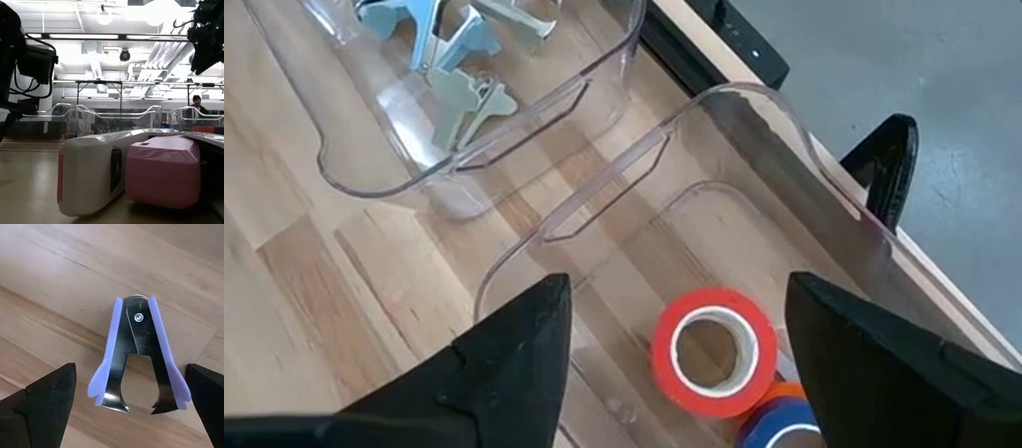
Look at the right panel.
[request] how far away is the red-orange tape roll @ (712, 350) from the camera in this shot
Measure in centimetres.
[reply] That's 31.3 cm.
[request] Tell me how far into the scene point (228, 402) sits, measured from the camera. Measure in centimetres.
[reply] Roughly 32.3 cm from the viewpoint.
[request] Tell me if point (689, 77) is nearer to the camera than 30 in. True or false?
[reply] True
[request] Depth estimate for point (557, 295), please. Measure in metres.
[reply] Point (557, 295) sits about 0.095 m away.
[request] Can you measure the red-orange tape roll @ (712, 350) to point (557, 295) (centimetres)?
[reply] Around 23.5 cm, point to point.
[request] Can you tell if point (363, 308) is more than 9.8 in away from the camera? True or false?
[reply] True
